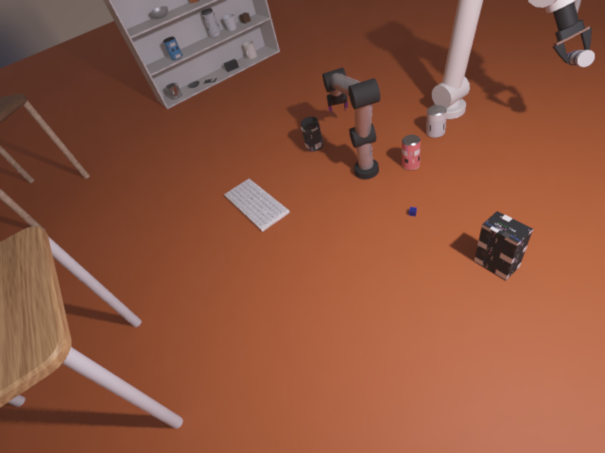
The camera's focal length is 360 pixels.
[request] Could you estimate how far the keyboard near (x=256, y=204) is from the camera (metres)?
[reply] It's 1.43 metres away.
[request] Would the can near (x=436, y=121) be more than 3 metres from the camera in this shot? Reply YES or NO.
[reply] NO
[request] What distance is there between pixel (x=267, y=219) and the keyboard near (x=256, y=204) (metres)?
[reply] I'd say 0.11 metres.
[request] Estimate how far from the lens pixel (x=387, y=135) is. I need it in metres.
[reply] About 1.58 metres.
[request] For this image, is the bottle near (x=580, y=58) less than 2 metres away from the camera? Reply YES or NO.
[reply] YES
[request] Estimate the camera's range to pixel (x=454, y=39). I need it in metres.
[reply] Roughly 1.33 metres.
